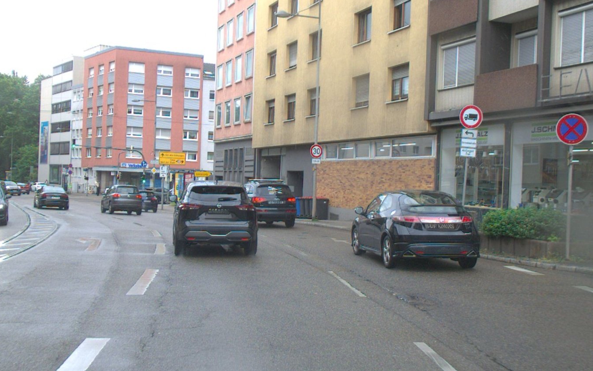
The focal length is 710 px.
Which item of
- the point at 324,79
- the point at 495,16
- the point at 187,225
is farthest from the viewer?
the point at 324,79

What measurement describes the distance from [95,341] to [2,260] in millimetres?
7875

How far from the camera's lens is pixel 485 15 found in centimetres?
2332

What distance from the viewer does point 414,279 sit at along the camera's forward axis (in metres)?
11.7

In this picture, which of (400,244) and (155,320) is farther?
(400,244)

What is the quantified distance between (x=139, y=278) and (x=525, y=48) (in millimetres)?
16570

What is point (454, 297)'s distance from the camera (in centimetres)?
995

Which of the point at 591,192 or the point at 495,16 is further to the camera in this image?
the point at 495,16

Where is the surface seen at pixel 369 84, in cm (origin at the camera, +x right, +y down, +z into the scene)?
(315, -415, 3073)

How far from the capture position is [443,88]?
25.7 meters

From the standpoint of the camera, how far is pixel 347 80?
32.8m

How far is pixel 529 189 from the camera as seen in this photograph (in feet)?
79.5

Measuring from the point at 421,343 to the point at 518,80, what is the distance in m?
16.0

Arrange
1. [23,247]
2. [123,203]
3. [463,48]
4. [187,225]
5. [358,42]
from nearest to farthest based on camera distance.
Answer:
[187,225] → [23,247] → [463,48] → [358,42] → [123,203]

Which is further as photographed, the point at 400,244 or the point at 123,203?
the point at 123,203

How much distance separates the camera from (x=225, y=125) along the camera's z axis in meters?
52.3

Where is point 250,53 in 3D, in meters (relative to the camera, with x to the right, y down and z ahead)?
(-3.11, -8.44, 47.51)

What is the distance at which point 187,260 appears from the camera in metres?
14.4

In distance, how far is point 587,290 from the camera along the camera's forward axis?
10722 millimetres

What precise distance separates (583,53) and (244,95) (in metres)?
31.0

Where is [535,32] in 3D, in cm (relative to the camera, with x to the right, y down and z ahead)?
(761, -465, 2282)

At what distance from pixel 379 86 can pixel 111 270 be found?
19.4 meters

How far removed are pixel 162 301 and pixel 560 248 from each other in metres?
8.52
